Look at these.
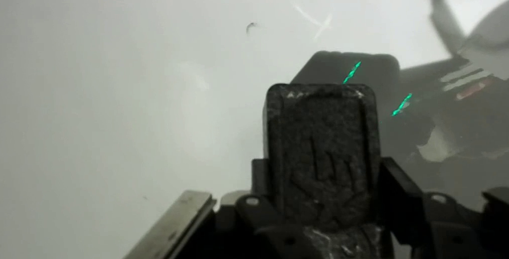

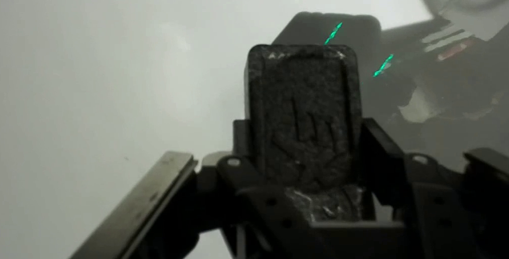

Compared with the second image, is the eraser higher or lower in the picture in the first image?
Lower.
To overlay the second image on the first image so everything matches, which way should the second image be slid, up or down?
Down.
